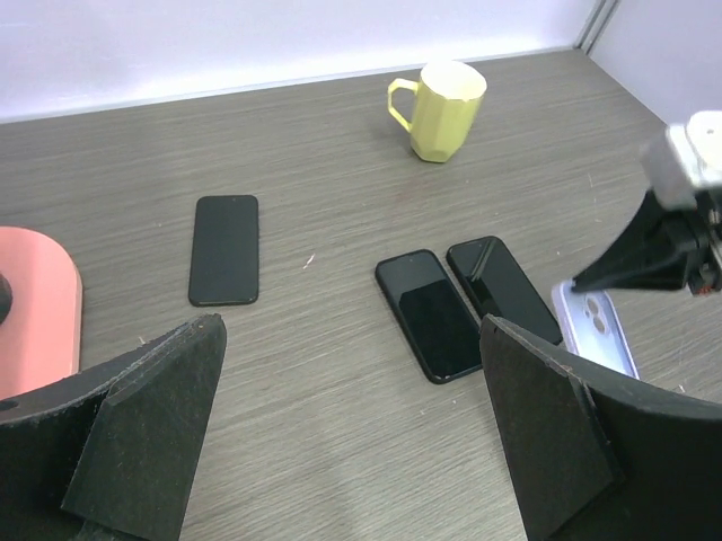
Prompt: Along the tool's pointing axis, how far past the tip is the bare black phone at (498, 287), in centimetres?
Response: ~22.1 centimetres

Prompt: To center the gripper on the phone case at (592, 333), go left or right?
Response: right

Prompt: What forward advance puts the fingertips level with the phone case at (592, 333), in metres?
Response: ~0.122 metres

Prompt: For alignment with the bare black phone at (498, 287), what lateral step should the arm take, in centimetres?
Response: right by 15.7 centimetres

